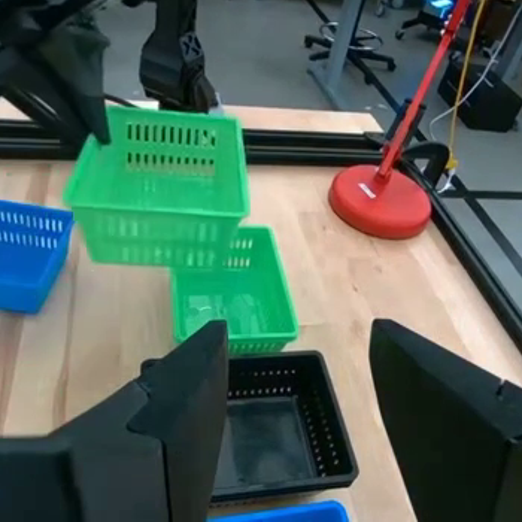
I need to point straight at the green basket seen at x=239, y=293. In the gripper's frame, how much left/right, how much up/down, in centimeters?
In the gripper frame, pointing the fingers straight at the green basket seen at x=239, y=293 calls for a shift of 2.7 centimetres to the left and 17.1 centimetres down.

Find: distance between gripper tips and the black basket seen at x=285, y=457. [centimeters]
Roughly 33.4 centimetres.

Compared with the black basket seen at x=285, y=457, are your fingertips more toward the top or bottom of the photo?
The fingertips are closer to the top edge than the black basket seen at x=285, y=457.

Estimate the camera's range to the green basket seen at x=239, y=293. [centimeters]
It's about 53.5 centimetres away.

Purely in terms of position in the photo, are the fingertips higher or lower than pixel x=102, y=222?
The fingertips are lower in the photo.

